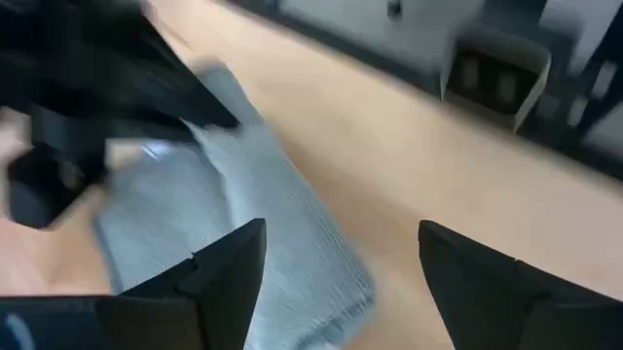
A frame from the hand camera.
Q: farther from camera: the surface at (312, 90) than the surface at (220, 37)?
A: no
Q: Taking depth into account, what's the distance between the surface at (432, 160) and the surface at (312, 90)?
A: 9.0cm
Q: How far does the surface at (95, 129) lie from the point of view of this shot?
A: 16.9cm
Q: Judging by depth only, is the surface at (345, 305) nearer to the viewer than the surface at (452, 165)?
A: yes
